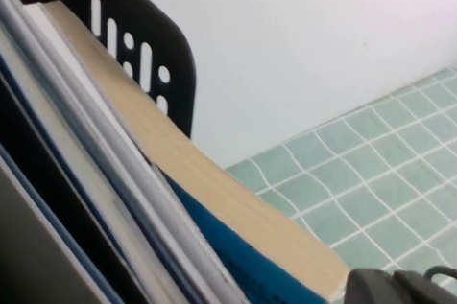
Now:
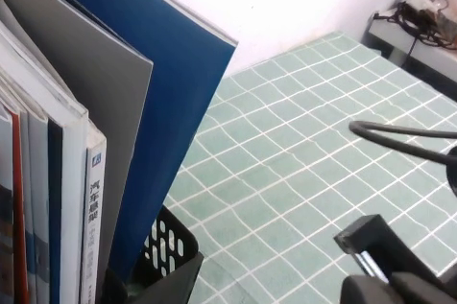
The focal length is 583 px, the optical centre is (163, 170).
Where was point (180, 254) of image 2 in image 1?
out of view
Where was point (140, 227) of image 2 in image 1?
out of view
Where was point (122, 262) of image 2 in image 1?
out of view
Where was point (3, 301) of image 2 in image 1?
out of view
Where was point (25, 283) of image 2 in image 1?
out of view
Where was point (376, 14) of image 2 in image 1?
out of view
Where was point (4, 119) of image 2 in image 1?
out of view
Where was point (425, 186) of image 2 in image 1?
out of view
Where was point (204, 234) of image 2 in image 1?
out of view
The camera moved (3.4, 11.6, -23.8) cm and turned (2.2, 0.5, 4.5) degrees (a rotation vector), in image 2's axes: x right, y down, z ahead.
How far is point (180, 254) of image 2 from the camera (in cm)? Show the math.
Match in image 1: out of view, so can't triangulate
Estimated depth ≈ 52.9 cm
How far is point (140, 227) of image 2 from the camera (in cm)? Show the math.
Match in image 1: out of view, so can't triangulate
Estimated depth ≈ 46.6 cm
